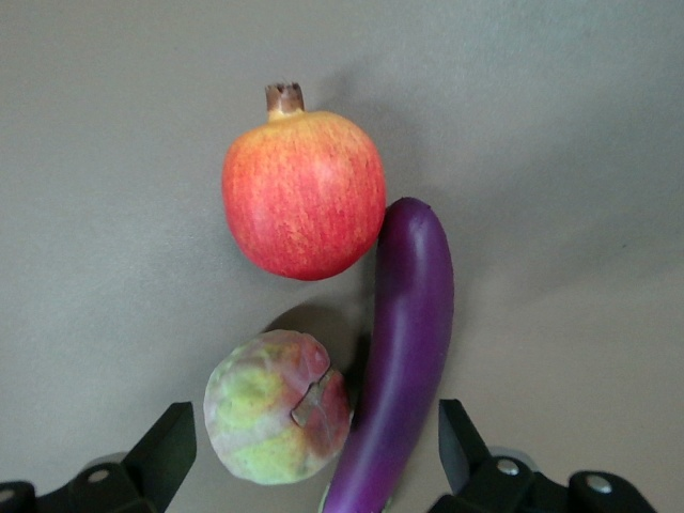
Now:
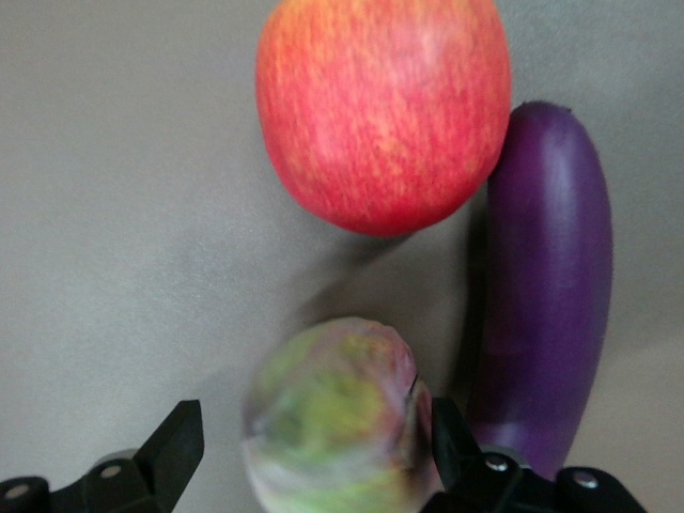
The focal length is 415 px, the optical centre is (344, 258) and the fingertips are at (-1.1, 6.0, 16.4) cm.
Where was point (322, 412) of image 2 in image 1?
[244, 395]
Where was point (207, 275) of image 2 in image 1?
[180, 286]
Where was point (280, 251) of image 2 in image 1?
[235, 275]
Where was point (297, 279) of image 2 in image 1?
[247, 295]
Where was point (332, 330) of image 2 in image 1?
[260, 339]
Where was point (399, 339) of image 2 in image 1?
[311, 341]
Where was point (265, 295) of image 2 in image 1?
[222, 305]
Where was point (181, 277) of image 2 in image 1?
[159, 286]
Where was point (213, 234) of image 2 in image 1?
[186, 258]
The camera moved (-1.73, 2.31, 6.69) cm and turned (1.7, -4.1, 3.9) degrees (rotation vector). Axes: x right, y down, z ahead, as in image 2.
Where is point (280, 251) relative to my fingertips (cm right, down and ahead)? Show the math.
Same point in image 1: (235, 275)
Lens distortion: small
Without the rotation = (235, 275) rotated by (-1.7, 4.1, -3.9) degrees = (268, 293)
Parallax in y = 293 - 251 = 42 px
Pixels from centre = 293 - 258 = 35 px
Depth = (focal length * move down - pixels from centre * move ahead) / parallax = (415 * 2.31 - 35 * 6.69) / 42 = (958.65 - 234.15) / 42 = 724.5 / 42 = 17.2 cm
Right of the camera = (x - centre x) * depth / focal length = (280 - 344) * 17.2 / 415 = -2.7 cm
Down from the camera = (y - centre y) * depth / focal length = (251 - 258) * 17.2 / 415 = -0.3 cm
From the fingertips = (right, down, depth) - fingertips = (-2.7, -0.3, 17.2) - (-1.1, 6.0, 16.4) = (-1.6, -6.3, 0.8) cm
Would closing now pinch that exact spot? no
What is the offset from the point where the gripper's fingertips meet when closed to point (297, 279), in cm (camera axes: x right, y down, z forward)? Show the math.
Same point in image 1: (247, 295)
Lens distortion: small
Without the rotation = (247, 295) rotated by (-1.7, 4.1, -3.9) degrees = (281, 312)
Parallax in y = 312 - 279 = 33 px
Pixels from centre = 312 - 258 = 54 px
Depth = (focal length * move down - pixels from centre * move ahead) / parallax = (415 * 2.31 - 54 * 6.69) / 33 = (958.65 - 361.26) / 33 = 597.39 / 33 = 18.1 cm
Right of the camera = (x - centre x) * depth / focal length = (297 - 344) * 18.1 / 415 = -2.0 cm
Down from the camera = (y - centre y) * depth / focal length = (279 - 258) * 18.1 / 415 = 0.9 cm
From the fingertips = (right, down, depth) - fingertips = (-2.0, 0.9, 18.1) - (-1.1, 6.0, 16.4) = (-0.9, -5.1, 1.7) cm
Would closing now pinch that exact spot? no
